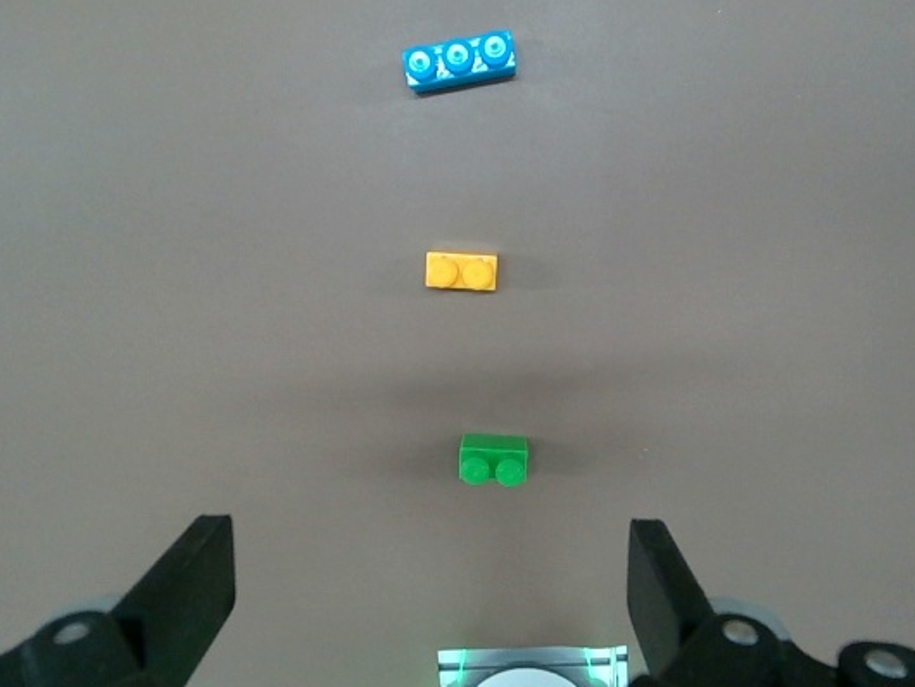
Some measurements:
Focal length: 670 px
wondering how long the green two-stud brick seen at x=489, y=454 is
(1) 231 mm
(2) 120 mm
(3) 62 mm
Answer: (3)
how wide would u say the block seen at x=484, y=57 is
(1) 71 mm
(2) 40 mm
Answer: (2)
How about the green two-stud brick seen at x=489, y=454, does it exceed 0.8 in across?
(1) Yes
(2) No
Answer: (1)
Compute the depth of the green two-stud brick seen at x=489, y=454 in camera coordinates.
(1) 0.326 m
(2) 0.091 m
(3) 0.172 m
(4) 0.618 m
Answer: (4)
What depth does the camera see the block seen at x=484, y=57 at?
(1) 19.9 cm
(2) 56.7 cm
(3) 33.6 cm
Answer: (2)
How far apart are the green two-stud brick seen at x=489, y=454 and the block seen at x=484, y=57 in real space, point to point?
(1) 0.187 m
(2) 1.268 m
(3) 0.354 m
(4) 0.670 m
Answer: (3)
